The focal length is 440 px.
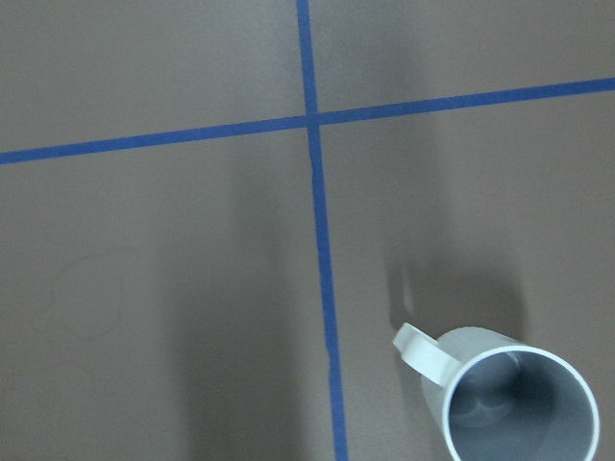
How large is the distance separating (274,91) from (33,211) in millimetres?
229

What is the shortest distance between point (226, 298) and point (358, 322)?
0.11m

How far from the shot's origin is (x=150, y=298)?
36.4 centimetres

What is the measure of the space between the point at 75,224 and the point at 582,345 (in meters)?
0.41

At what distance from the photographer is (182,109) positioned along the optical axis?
0.37 m

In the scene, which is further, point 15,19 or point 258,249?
point 15,19

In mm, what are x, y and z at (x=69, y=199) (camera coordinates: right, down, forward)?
(-202, -25, 376)

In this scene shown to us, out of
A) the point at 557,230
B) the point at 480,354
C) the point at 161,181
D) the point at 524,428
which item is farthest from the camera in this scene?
the point at 161,181

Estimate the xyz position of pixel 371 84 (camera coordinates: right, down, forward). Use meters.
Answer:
(0.051, -0.118, 0.363)

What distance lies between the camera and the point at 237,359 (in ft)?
1.16

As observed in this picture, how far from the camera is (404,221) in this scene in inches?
13.85

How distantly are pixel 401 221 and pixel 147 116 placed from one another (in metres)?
0.23

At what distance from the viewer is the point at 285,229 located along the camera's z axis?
1.178 ft

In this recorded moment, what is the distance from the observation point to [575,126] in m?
0.35

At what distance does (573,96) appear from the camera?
1.144 ft

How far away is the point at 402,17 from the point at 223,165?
0.626ft

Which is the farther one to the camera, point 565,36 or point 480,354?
point 565,36

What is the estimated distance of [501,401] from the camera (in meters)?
0.33

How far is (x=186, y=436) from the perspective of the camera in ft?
1.16

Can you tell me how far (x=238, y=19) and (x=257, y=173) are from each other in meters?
0.13

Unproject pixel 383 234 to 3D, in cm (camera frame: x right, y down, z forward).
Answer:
(6.0, 0.5, 35.2)

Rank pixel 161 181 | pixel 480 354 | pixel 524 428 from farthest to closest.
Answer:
pixel 161 181, pixel 524 428, pixel 480 354

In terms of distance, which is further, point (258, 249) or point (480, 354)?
point (258, 249)
